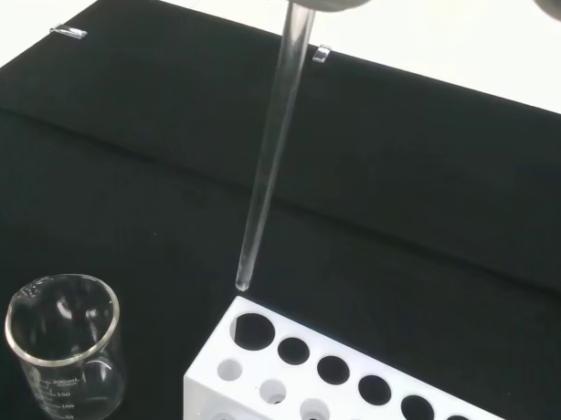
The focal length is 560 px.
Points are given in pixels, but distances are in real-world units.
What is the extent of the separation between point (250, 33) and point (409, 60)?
0.244 meters

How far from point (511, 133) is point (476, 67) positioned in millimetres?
168

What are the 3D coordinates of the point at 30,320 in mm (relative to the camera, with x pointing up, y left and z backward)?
(-73, 166, -376)

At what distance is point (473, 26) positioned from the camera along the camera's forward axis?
0.958 m

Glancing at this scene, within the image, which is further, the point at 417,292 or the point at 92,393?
the point at 417,292

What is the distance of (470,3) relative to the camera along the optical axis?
1023 millimetres

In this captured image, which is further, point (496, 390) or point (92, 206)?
point (92, 206)

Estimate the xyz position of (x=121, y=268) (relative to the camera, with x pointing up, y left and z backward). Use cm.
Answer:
(-5.4, 14.4, -50.9)

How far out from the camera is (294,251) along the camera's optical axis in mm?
548

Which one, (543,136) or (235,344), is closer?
(235,344)

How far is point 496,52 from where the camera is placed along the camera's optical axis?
0.902 meters

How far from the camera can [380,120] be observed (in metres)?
0.725

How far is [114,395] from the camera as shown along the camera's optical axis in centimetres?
40.7

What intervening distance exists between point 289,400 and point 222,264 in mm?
197

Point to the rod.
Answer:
(269, 162)

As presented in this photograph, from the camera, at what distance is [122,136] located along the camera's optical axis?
63.8 cm

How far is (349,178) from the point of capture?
637 millimetres

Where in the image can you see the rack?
[291, 372]

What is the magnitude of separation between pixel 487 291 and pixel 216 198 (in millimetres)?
286
